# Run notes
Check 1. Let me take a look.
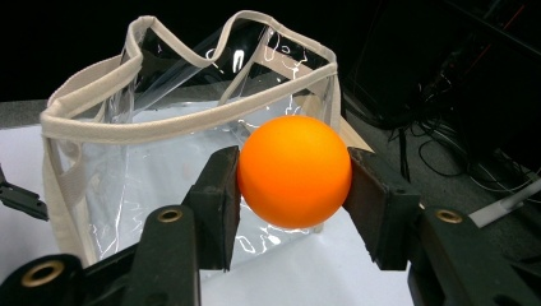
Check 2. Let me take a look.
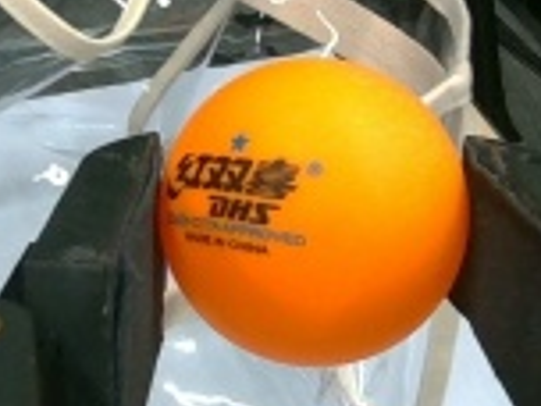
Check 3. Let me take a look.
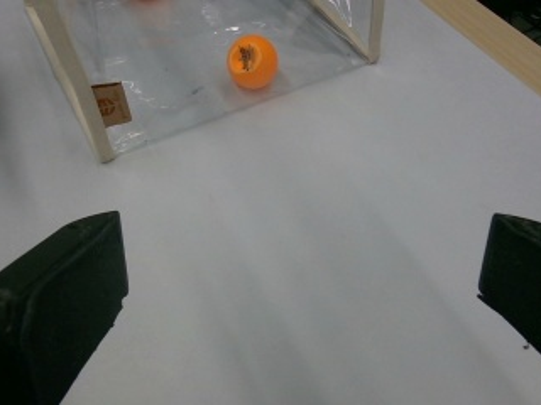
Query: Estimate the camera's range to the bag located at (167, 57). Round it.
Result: 32 cm
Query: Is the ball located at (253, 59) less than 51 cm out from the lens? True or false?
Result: True
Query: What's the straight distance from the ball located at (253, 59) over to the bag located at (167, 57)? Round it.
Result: 9 cm
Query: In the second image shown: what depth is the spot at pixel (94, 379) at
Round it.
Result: 7 cm
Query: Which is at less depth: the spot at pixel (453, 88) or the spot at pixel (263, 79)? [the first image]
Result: The spot at pixel (263, 79)
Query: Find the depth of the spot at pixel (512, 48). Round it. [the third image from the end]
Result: 78 cm
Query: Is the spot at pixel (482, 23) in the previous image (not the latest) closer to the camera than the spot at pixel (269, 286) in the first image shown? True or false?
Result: False
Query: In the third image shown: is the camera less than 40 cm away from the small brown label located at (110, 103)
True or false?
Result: True
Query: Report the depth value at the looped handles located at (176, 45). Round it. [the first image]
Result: 26 cm
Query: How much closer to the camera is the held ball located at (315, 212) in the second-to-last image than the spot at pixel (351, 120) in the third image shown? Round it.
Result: 21 cm
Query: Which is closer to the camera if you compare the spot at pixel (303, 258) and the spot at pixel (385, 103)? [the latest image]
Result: The spot at pixel (303, 258)
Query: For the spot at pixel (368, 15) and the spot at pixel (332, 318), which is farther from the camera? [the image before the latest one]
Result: The spot at pixel (368, 15)
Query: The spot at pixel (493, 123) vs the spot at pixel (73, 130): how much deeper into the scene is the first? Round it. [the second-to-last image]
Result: 101 cm
